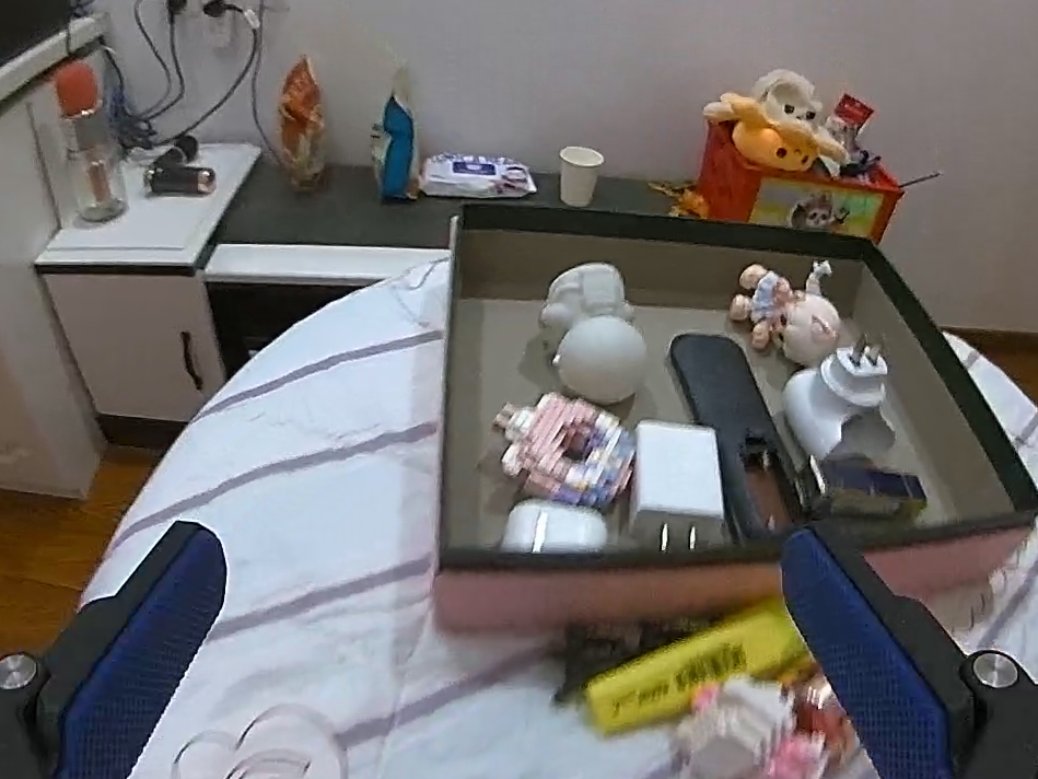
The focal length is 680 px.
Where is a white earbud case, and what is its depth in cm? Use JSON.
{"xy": [556, 527], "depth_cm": 26.5}
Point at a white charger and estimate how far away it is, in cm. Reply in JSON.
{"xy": [679, 484], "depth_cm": 28.2}
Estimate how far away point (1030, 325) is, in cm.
158.7
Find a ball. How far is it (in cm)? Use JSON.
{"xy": [597, 346], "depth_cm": 32.9}
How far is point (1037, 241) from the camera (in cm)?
139.7
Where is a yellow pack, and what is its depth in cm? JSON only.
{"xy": [690, 670], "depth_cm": 22.3}
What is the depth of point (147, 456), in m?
1.169
